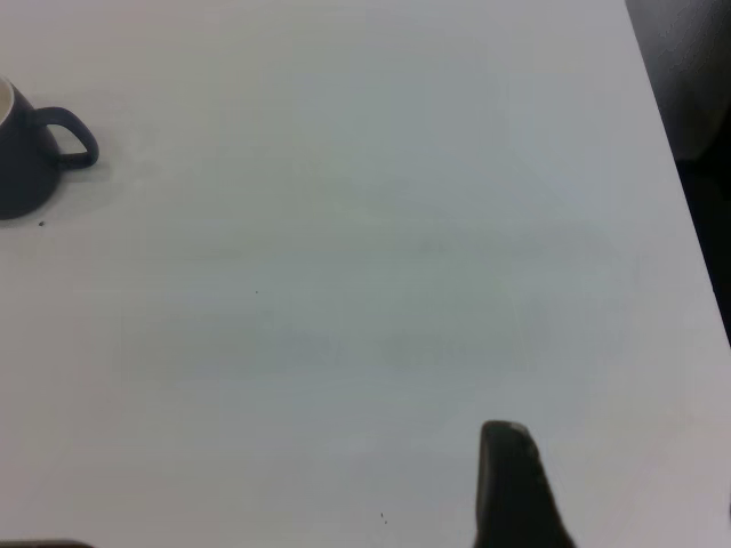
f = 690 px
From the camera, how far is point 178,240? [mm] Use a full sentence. Point 178,240 lies at roughly 555 mm from the camera.
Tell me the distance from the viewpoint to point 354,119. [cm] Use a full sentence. From where the picture was taken, point 354,119 is about 61.2 cm away.
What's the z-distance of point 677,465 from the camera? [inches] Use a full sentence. The estimated depth of point 677,465 from the camera is 18.3 in.
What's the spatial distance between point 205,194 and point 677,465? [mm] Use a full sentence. Point 205,194 and point 677,465 are 405 mm apart.
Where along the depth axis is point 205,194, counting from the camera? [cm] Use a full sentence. Seen from the camera, point 205,194 lies at a depth of 57.6 cm.
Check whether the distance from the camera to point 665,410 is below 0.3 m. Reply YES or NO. NO
